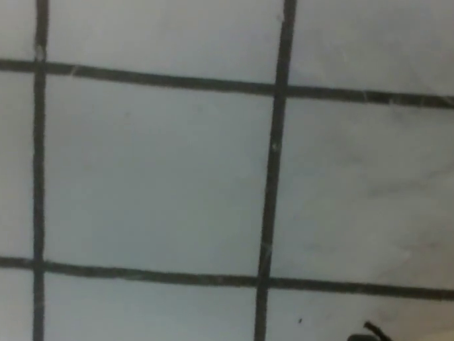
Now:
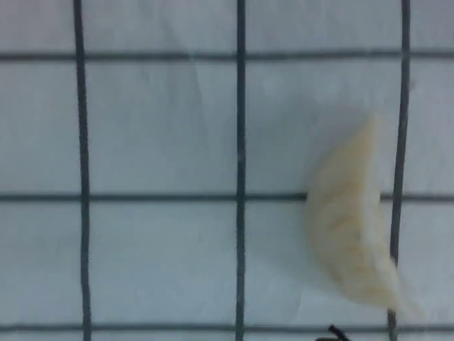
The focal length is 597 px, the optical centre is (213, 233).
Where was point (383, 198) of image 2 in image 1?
out of view
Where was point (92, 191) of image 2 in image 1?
out of view
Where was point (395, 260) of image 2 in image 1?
out of view
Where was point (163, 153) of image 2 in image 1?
out of view
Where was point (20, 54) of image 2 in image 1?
out of view
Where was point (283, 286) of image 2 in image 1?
out of view
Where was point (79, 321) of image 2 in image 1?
out of view
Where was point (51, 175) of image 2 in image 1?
out of view
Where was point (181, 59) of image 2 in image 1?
out of view
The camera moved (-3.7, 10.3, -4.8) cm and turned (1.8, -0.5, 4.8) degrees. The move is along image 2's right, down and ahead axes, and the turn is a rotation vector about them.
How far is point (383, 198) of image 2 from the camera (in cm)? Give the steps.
Match in image 1: out of view, so can't triangulate
Depth ≈ 18.1 cm
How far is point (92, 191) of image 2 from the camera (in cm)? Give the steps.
Match in image 1: out of view, so can't triangulate
Depth ≈ 18.0 cm
